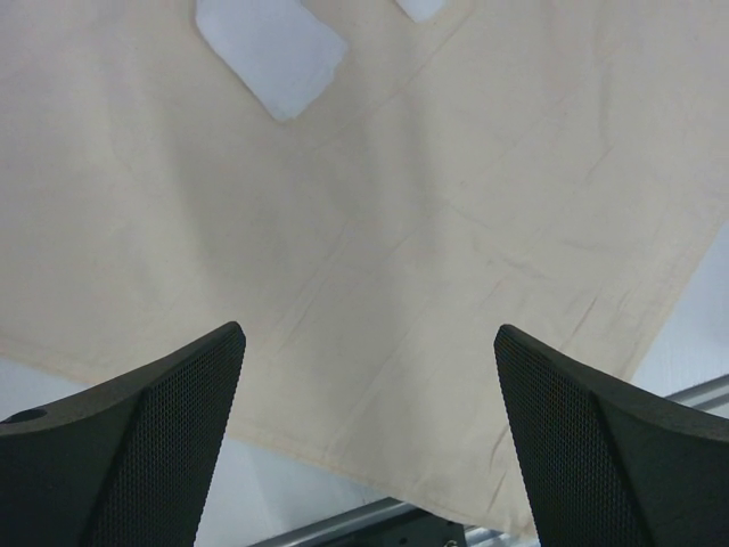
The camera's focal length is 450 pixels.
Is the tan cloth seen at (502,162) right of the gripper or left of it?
Right.
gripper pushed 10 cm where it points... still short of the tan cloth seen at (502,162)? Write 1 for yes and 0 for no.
1
